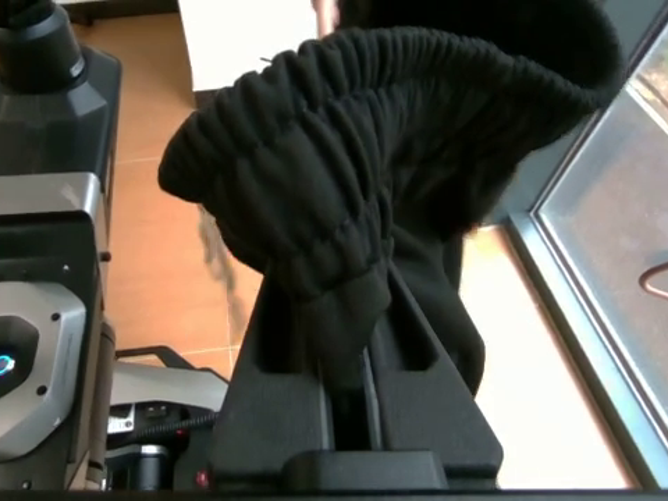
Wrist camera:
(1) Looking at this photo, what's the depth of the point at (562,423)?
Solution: Roughly 123.1 cm.
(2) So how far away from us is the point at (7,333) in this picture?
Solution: Roughly 33.8 cm.
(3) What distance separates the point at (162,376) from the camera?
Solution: Roughly 94.3 cm.
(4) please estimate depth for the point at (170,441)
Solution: Roughly 88.1 cm.
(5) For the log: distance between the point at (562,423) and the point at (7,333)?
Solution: Roughly 129.9 cm.
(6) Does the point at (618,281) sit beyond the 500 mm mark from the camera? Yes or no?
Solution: Yes.
